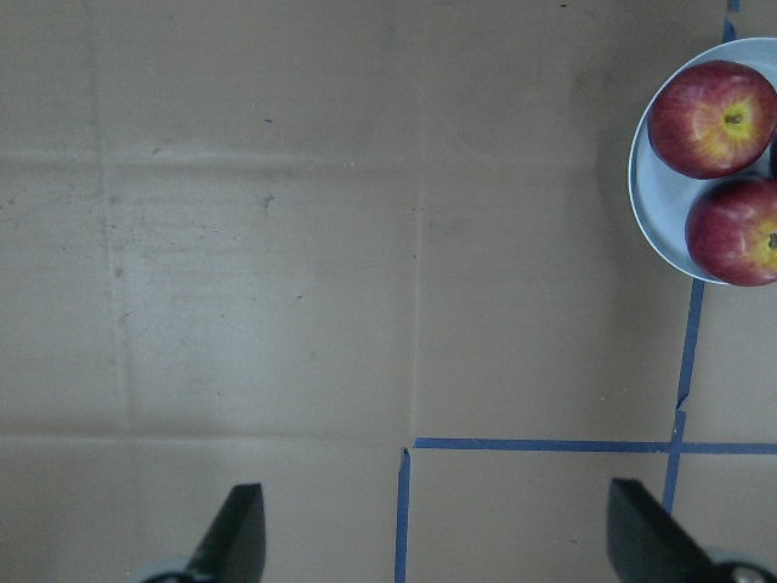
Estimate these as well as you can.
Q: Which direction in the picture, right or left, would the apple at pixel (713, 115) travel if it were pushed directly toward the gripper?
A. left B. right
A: A
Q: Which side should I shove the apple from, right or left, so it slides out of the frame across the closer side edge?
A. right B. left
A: B
